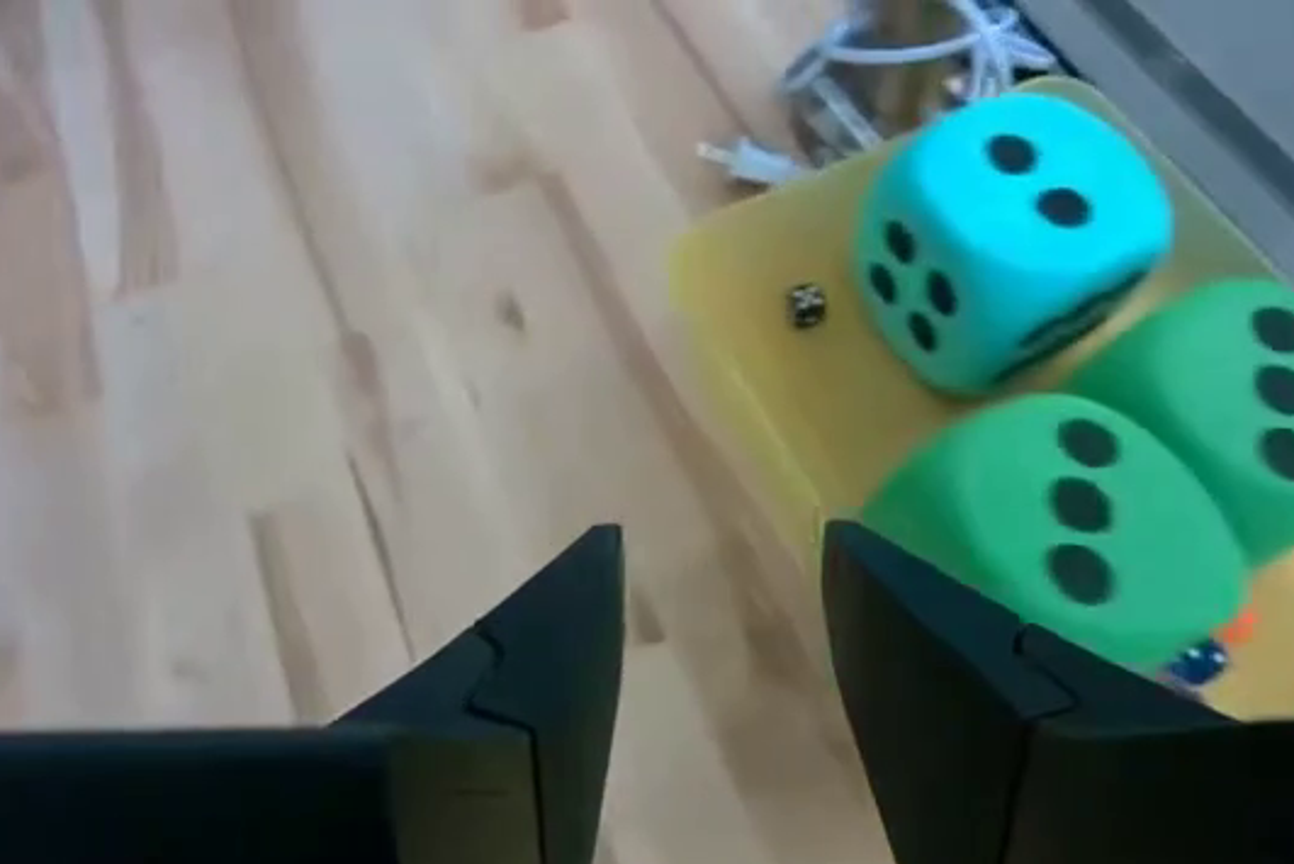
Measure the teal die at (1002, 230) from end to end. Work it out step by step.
Actual size ≈ 8.9 cm
Edge pixels: (936, 126), (1072, 339)
Size in the image = √((1072 - 936)² + (339 - 126)²) = 253 px
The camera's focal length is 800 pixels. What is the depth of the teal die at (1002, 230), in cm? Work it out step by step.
Distance from the camera = focal length × actual size / size in the image = 800 × 8.9 / 253 = 28.1 cm
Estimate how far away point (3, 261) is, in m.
0.36
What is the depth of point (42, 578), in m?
0.30
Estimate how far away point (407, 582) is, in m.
0.30
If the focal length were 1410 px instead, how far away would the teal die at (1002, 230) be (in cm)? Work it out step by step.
Distance from the camera = focal length × actual size / size in the image = 1410 × 8.9 / 253 = 49.6 cm
